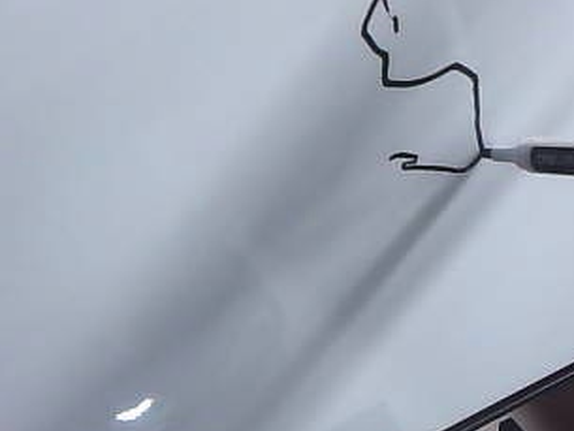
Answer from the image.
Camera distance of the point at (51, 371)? Approximately 32.8 cm
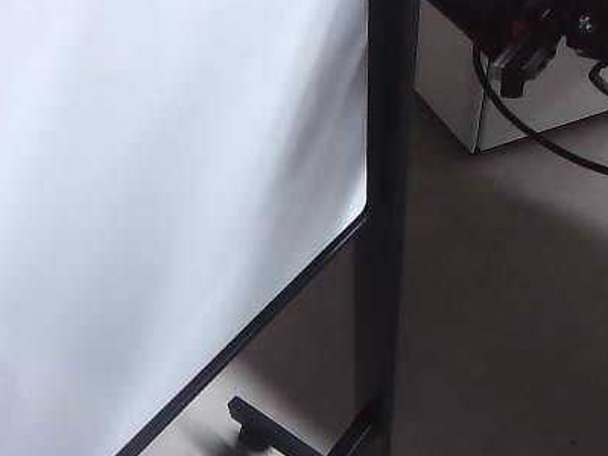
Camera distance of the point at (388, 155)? Approximately 51.5 cm
